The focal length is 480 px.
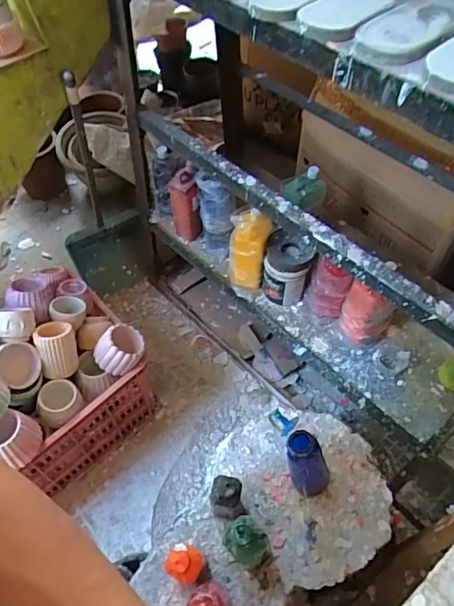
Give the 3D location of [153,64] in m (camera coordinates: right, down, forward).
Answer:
(-0.316, -1.032, 2.092)

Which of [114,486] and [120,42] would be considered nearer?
[120,42]

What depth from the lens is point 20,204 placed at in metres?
1.93

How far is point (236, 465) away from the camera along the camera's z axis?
0.95 m

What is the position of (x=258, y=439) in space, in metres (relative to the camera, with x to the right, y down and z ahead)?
(0.064, 0.278, 0.986)

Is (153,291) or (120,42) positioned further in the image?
(153,291)

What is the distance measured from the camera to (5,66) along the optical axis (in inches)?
37.17

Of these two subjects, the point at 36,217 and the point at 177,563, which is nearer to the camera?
the point at 177,563

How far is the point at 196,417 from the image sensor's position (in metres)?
1.41

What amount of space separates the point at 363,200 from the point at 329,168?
174 millimetres

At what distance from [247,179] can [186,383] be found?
0.67 meters

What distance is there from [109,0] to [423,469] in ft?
4.46

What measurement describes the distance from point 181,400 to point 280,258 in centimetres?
55.2

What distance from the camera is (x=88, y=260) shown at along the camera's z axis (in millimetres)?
1684

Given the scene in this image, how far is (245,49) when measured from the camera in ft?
4.34

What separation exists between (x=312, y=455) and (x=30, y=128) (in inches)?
34.82

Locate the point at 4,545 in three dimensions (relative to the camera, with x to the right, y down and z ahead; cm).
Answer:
(-12.4, 13.6, 27.0)

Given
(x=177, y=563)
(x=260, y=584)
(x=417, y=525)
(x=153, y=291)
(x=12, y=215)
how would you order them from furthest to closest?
(x=12, y=215), (x=153, y=291), (x=417, y=525), (x=260, y=584), (x=177, y=563)

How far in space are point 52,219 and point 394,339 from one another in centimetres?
137.1

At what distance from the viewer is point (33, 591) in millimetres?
270

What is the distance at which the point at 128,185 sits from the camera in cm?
181.7

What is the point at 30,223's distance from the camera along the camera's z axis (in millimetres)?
1862

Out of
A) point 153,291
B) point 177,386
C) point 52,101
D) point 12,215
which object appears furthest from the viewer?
point 12,215
